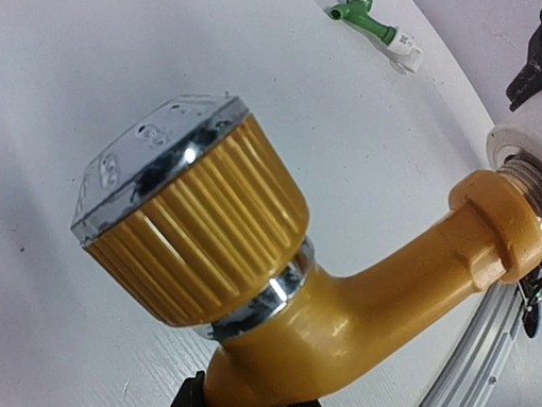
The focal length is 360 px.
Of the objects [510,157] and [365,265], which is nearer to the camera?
[510,157]

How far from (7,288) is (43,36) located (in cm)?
21.1

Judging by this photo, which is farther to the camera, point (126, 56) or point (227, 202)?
point (126, 56)

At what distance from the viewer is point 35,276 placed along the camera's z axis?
0.658ft

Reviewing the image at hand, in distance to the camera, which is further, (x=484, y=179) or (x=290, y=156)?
(x=290, y=156)

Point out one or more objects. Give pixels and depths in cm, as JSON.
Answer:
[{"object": "ribbed knob", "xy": [185, 215], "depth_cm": 5.3}]

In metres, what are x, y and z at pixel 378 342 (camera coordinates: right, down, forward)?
(0.023, 0.029, 0.069)

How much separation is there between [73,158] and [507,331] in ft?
1.880

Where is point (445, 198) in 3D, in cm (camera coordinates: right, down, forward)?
(23.5, -0.8, 44.9)

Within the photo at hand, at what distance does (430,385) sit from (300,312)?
37.8 cm

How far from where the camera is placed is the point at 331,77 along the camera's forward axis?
0.403m

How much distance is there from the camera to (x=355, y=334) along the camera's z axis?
2.72 inches

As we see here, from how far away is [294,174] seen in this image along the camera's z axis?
331mm

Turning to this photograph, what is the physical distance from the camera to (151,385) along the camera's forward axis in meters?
0.217

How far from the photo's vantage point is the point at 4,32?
23.0 centimetres

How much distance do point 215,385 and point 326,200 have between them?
27.9cm

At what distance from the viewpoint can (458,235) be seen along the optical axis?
2.75 inches

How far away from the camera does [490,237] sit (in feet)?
0.217
